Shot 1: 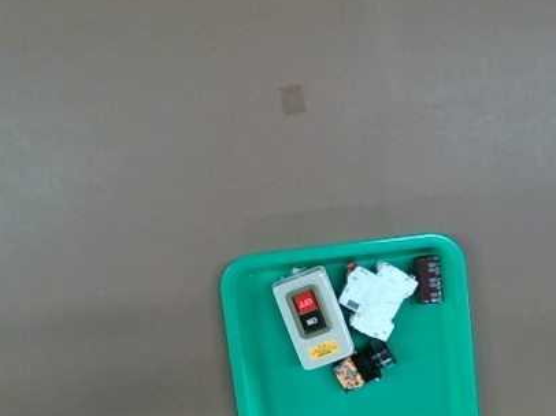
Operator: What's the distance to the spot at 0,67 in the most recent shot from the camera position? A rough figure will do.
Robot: It's roughly 24 inches from the lens.
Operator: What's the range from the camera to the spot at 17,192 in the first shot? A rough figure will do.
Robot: I'd estimate 24 inches.
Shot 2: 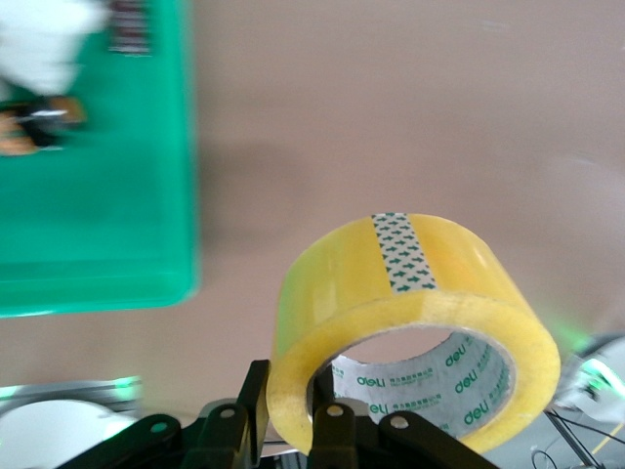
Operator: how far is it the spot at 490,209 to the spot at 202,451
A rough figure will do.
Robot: About 20 inches.
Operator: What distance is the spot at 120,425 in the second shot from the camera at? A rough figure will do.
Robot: I'd estimate 21 inches.
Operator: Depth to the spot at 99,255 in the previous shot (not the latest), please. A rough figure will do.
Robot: 24 inches, roughly.
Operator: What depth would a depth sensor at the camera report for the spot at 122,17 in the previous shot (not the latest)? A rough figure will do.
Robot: Roughly 23 inches.
